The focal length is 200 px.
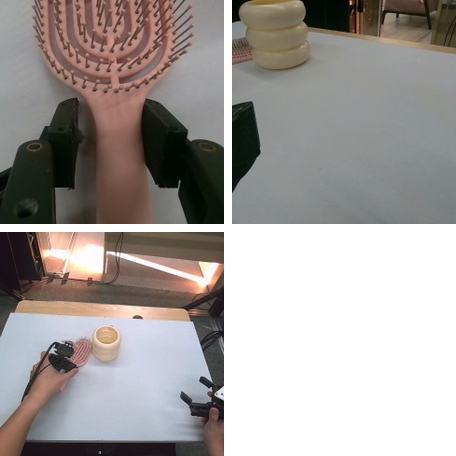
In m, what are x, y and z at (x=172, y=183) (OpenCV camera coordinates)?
(0.022, 0.026, 0.077)

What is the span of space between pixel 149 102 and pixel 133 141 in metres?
0.019

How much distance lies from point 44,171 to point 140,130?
0.045 m

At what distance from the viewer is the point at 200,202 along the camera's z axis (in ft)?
0.211

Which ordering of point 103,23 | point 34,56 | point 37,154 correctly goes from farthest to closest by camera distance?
1. point 34,56
2. point 103,23
3. point 37,154

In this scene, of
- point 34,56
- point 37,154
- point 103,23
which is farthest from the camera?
point 34,56

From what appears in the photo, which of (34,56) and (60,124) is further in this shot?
(34,56)

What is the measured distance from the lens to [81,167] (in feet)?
0.364

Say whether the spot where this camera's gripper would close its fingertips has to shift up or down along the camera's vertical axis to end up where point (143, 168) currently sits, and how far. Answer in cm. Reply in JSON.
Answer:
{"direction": "down", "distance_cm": 2.1}

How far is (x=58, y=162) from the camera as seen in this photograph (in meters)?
0.071

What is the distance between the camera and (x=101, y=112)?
3.23 inches

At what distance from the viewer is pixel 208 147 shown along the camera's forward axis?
74 mm

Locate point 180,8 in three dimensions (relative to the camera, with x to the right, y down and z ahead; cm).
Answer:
(3.9, -5.9, 12.1)

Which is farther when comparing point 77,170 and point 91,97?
point 77,170

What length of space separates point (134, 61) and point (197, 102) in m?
0.052

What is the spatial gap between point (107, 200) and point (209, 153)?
40mm

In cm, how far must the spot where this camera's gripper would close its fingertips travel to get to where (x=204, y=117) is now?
5.6

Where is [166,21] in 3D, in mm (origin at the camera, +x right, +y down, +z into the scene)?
(24, -41, 95)

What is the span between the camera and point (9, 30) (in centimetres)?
10.9

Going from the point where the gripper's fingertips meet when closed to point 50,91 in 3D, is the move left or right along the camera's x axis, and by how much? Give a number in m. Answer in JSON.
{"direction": "left", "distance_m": 0.031}

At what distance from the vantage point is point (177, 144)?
2.89 inches

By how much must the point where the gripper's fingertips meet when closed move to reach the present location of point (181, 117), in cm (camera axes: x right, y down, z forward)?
(4.2, 0.1, 0.6)

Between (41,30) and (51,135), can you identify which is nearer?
(51,135)

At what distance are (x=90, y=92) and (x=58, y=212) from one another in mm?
71

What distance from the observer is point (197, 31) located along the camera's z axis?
0.121 meters

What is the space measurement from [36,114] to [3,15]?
6.0 cm

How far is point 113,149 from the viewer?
8.2 centimetres
